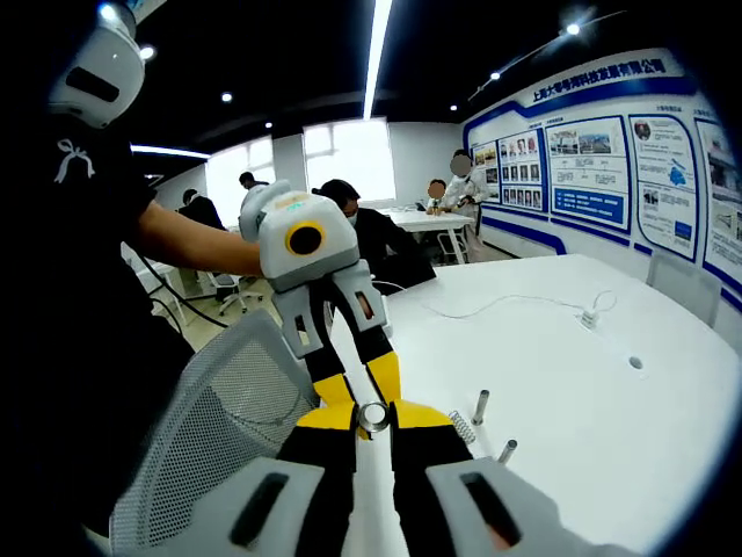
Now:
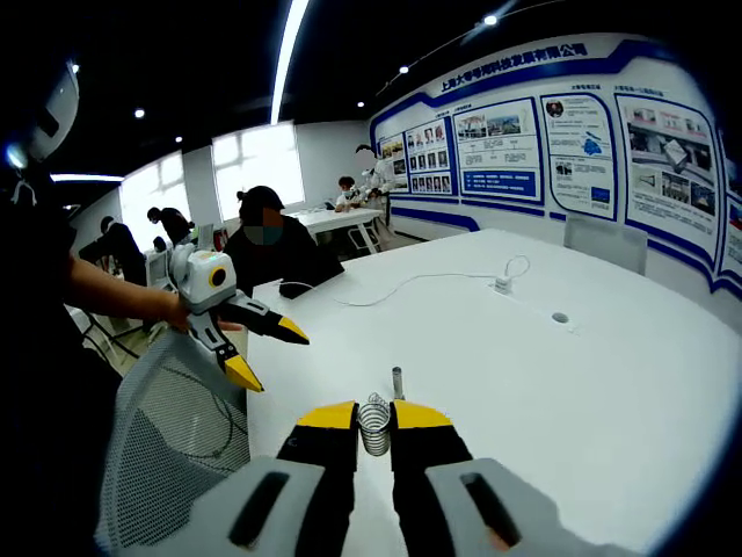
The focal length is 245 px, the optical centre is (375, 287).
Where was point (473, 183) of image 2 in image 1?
[563, 202]
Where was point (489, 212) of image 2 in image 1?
[577, 235]
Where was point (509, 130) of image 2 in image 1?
[600, 149]
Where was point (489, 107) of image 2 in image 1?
[581, 122]
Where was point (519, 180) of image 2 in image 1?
[608, 204]
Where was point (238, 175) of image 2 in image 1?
[328, 166]
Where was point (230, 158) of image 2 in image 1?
[321, 148]
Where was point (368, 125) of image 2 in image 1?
[461, 130]
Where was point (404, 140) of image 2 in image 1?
[496, 149]
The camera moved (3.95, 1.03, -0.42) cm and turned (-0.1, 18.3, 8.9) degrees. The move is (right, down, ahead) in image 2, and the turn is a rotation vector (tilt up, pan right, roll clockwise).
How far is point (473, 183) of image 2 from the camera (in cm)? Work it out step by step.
In image 1: (563, 202)
Lens distortion: too large to triangulate
Depth by eye ≈ 254.8 cm
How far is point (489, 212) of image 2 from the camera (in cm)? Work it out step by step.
In image 1: (577, 235)
Lens distortion: too large to triangulate
Depth by eye ≈ 249.1 cm
